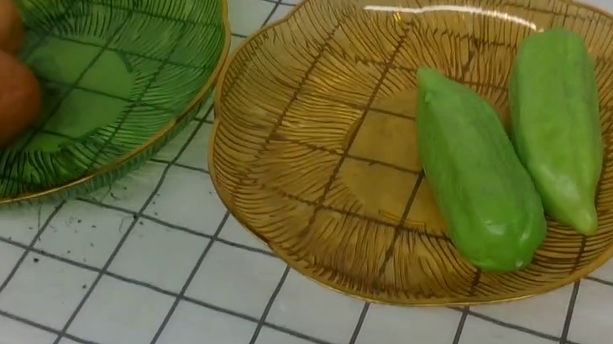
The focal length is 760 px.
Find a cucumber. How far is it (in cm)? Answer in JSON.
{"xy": [487, 197], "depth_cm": 36.6}
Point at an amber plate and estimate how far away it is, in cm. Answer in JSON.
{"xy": [319, 183], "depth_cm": 43.7}
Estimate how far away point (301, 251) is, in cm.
40.3
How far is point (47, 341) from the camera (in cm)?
39.2
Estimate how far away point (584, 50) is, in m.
0.42
